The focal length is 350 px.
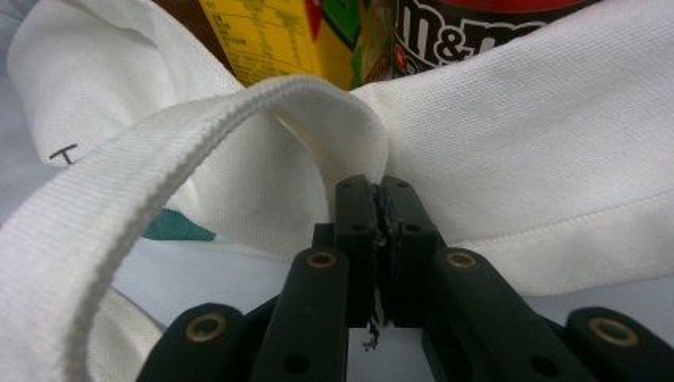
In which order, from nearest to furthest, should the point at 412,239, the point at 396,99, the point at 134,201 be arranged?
the point at 134,201
the point at 412,239
the point at 396,99

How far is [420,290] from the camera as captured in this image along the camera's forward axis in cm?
7.7

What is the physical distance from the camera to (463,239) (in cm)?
12.5

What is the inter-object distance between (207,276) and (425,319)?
94mm

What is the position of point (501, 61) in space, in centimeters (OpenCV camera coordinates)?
(4.5, -3.5, 9.3)

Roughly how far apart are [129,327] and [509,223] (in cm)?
14.4

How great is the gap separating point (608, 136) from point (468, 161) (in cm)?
3.9

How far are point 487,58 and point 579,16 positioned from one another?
0.022 metres

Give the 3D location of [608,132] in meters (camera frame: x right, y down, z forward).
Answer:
(0.078, -0.017, 0.099)

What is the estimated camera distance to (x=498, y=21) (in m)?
0.090

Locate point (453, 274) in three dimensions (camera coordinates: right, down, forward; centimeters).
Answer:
(2.2, 1.6, 6.6)

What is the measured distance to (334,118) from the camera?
8.8cm

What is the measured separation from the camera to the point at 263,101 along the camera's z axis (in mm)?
64

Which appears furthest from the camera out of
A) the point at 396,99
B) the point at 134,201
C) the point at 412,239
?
the point at 396,99

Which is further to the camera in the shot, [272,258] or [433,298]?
[272,258]

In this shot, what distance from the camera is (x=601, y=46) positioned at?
86 millimetres

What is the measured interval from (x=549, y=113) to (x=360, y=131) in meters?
0.055

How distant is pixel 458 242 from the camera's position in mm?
124

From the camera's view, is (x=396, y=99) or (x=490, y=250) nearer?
(x=396, y=99)

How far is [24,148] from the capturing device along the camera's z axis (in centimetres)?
17.3

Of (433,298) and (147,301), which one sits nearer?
(433,298)

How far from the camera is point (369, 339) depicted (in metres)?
0.104

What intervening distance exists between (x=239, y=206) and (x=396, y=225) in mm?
59
